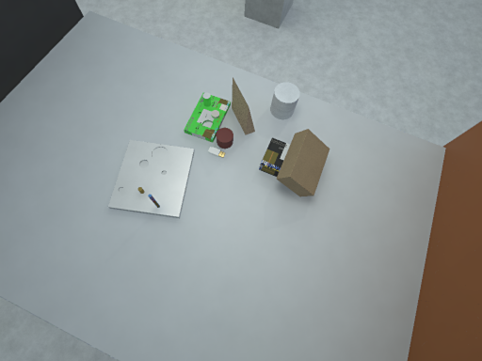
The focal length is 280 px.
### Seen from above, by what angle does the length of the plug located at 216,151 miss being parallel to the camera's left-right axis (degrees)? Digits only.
22

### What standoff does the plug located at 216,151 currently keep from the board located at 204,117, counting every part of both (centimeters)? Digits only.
1.5

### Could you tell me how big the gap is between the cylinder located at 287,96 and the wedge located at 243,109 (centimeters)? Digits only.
5.9

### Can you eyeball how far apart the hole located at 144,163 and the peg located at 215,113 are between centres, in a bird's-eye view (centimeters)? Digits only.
19.7

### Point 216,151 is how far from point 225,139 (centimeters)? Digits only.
3.4

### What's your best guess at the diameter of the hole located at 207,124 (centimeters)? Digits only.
2.7

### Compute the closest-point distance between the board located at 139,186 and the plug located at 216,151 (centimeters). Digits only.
3.1

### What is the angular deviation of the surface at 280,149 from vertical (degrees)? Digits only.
90

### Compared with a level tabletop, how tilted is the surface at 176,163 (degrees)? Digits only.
0

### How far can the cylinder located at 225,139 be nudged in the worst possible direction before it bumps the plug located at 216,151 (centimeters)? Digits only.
0.8

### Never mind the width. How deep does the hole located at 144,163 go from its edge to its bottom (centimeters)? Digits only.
0.5

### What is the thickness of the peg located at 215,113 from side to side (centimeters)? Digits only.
1.9

